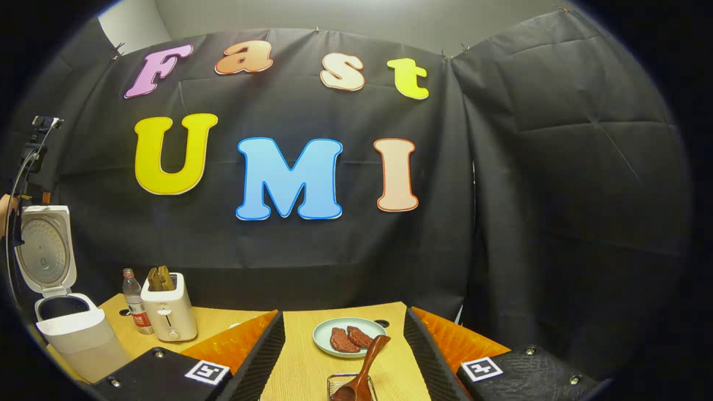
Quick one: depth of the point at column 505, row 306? 65.6 cm
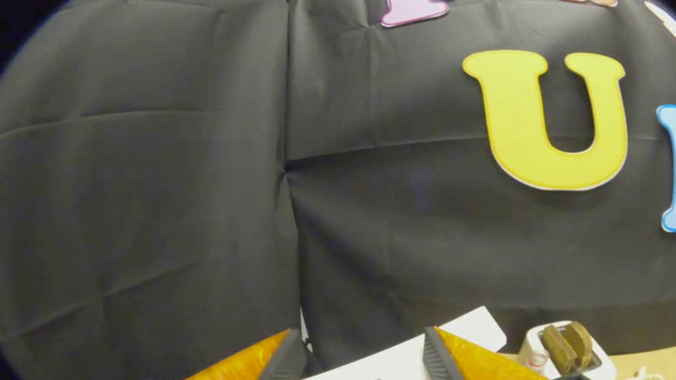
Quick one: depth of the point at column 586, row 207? 37.6 cm
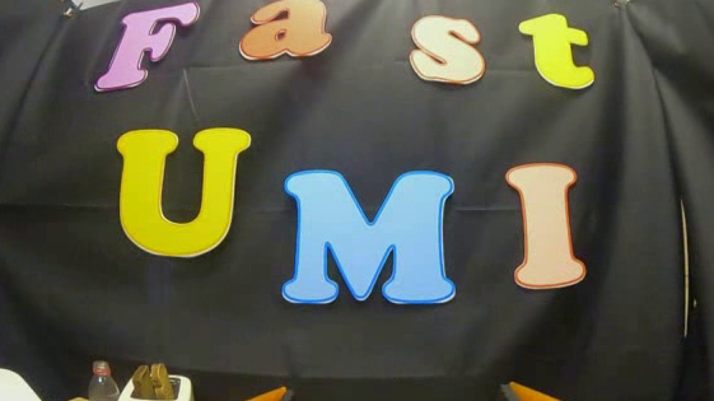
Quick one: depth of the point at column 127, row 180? 85.6 cm
